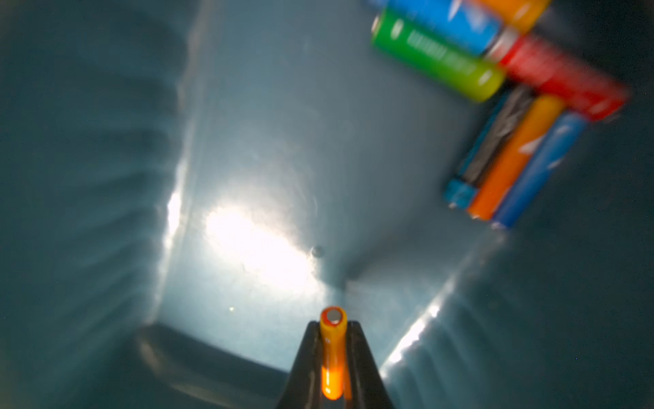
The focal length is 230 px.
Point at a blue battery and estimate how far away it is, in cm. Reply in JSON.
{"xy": [569, 126], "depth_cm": 7.6}
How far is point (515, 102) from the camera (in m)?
0.077
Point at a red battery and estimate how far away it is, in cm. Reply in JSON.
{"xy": [536, 64], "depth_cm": 7.1}
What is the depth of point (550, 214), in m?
0.083
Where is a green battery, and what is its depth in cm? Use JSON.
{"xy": [473, 75], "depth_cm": 7.5}
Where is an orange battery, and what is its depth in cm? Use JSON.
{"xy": [516, 154], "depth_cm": 8.1}
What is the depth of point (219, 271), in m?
0.110
